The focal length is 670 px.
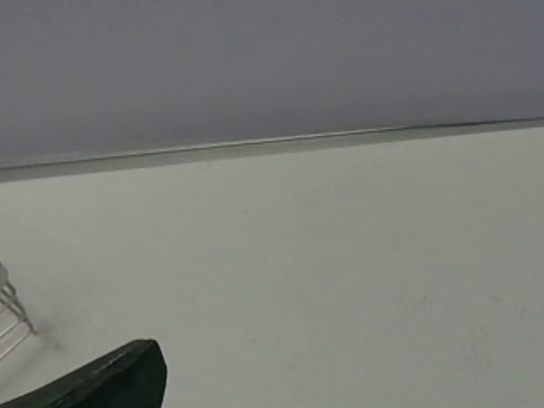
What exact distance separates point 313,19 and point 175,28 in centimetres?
14.9

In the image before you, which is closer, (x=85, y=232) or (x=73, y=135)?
(x=85, y=232)

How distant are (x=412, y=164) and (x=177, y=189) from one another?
27.6 centimetres

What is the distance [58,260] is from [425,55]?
46.8 cm

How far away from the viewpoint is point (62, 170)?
888mm

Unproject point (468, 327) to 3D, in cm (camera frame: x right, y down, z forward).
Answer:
(18.1, 11.3, 59.5)

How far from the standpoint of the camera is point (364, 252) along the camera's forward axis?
68.5 cm

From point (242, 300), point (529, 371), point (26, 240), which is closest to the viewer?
point (529, 371)

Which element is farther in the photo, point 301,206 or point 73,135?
point 73,135

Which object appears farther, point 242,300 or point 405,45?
point 405,45

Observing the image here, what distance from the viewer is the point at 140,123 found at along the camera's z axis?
0.86 meters

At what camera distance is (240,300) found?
2.225 feet

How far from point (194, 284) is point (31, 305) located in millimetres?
178

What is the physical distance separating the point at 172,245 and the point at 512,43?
43.4cm

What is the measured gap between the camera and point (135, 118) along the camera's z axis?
0.86m

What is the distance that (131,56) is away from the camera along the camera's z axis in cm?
79.0

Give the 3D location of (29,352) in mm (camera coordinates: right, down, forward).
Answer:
(-240, 150, 693)

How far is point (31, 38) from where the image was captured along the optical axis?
2.575ft

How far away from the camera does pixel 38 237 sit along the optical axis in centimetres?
80.7

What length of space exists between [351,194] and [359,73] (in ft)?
0.46

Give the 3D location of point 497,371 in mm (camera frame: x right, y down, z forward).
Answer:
(197, 146, 558)

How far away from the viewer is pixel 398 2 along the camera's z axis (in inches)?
27.69

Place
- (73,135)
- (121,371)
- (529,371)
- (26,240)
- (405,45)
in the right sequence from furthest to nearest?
1. (73,135)
2. (26,240)
3. (405,45)
4. (529,371)
5. (121,371)
